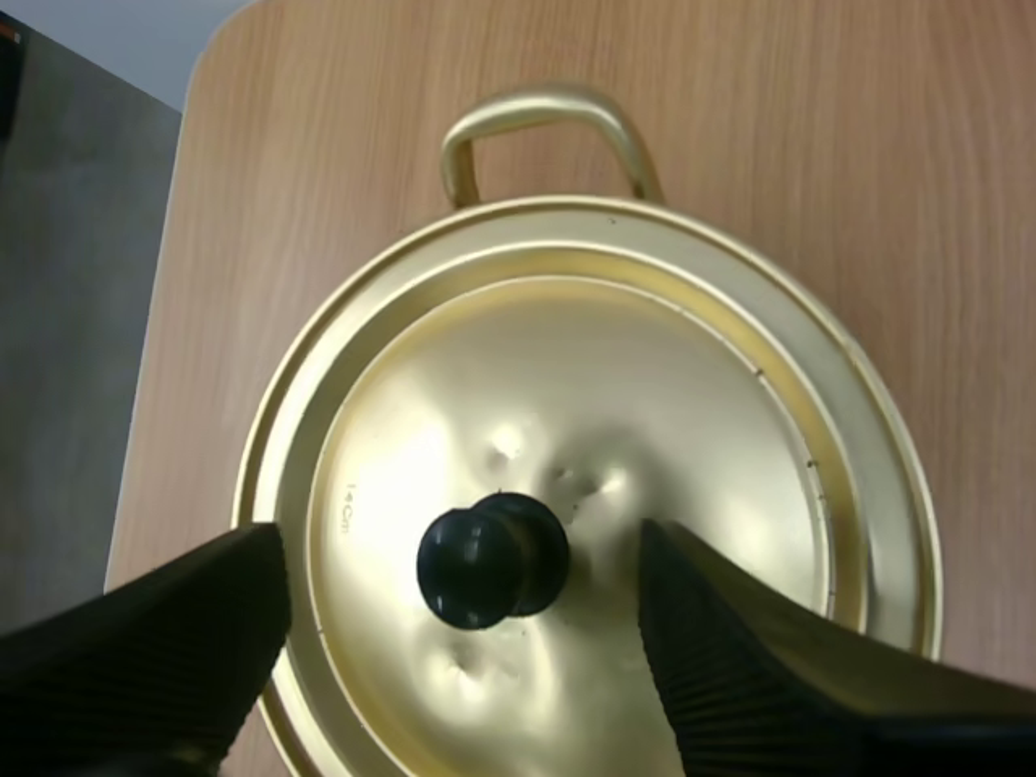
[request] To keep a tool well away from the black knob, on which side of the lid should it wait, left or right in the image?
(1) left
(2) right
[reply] 2
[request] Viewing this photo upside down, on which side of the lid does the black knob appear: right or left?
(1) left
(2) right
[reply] 2
